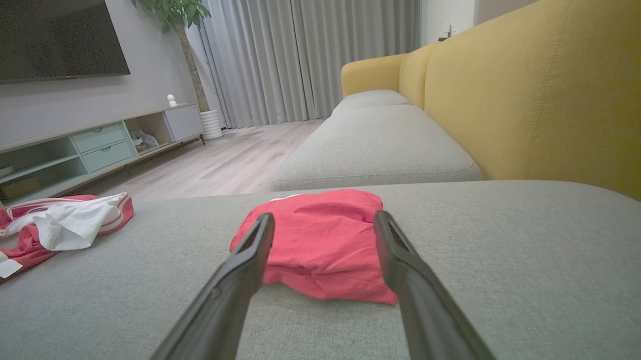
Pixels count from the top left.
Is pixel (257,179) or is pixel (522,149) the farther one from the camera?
pixel (257,179)

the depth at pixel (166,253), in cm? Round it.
33cm

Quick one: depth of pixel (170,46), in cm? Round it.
295cm

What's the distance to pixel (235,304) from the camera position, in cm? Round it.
7cm

